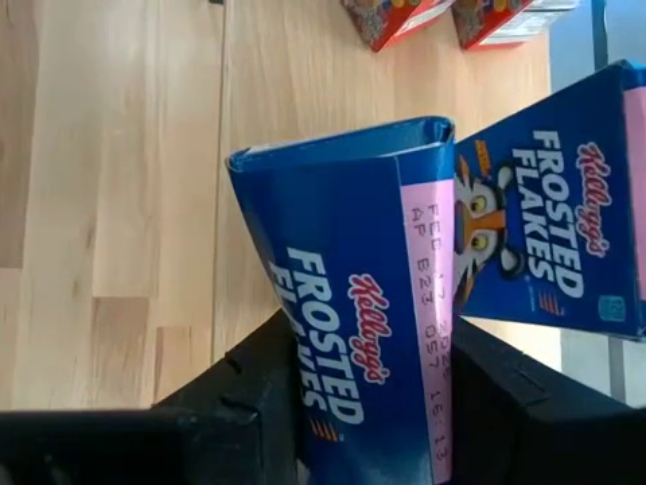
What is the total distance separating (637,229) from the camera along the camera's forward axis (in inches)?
4.34

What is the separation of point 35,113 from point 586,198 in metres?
0.34

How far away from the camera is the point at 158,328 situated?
32.1cm

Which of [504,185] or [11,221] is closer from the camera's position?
[504,185]

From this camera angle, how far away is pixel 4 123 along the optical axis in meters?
0.30

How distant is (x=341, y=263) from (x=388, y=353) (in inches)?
0.72

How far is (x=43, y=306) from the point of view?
0.30 m

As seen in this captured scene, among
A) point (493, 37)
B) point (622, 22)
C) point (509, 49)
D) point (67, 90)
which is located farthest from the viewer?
point (622, 22)

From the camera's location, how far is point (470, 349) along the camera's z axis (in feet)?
0.25

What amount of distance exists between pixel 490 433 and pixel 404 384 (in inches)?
0.65

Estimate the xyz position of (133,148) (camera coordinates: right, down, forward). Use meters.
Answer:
(-0.142, -0.070, 0.326)

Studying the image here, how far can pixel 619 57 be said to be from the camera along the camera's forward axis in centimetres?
176.7

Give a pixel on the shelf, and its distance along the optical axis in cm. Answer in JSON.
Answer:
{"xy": [290, 68], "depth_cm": 21.3}

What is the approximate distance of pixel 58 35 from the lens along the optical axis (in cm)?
31.5

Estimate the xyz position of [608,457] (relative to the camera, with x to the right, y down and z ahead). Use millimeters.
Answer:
(28, 21, 42)

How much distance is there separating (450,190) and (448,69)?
0.641 ft

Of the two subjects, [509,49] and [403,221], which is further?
[509,49]

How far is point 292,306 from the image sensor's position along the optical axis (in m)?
0.08
